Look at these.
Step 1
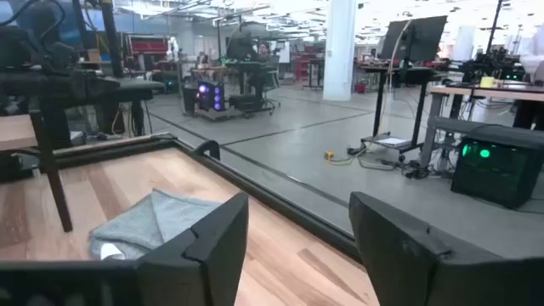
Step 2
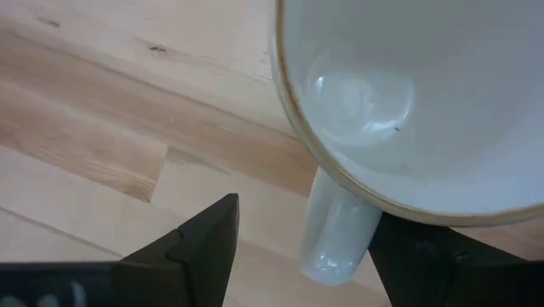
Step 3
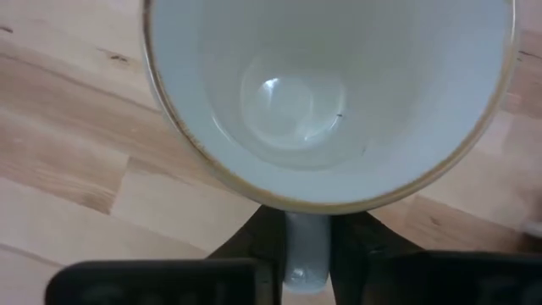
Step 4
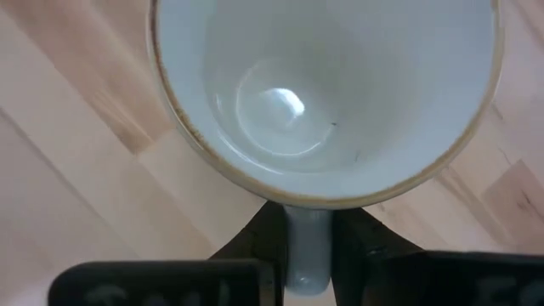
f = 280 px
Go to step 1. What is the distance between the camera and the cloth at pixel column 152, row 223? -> Somewhere near 0.41 metres.
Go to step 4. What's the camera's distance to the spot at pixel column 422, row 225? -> That's 0.21 metres.
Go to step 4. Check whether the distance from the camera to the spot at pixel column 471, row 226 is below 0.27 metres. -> yes
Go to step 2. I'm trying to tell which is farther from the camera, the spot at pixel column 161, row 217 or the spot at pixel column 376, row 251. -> My answer is the spot at pixel column 161, row 217.
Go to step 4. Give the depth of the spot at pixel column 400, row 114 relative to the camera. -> Roughly 0.10 metres.
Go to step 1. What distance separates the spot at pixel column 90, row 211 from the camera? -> It's 0.46 metres away.
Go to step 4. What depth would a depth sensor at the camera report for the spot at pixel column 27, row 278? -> 0.18 metres from the camera.
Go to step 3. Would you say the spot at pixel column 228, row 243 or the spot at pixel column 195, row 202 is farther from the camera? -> The spot at pixel column 195, row 202, I'd say.
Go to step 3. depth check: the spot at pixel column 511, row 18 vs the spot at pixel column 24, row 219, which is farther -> The farther one is the spot at pixel column 24, row 219.
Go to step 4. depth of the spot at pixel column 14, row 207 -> I'd say 0.18 metres.
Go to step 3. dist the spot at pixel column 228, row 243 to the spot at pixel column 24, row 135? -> 0.20 metres or so.
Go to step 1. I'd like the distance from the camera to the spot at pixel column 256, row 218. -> I'd say 0.45 metres.
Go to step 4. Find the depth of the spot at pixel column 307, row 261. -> That's 0.08 metres.
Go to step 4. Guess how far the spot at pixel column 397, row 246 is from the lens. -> 0.06 metres.
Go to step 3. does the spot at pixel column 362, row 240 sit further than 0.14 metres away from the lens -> no
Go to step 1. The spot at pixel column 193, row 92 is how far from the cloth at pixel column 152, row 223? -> It comes to 4.67 metres.
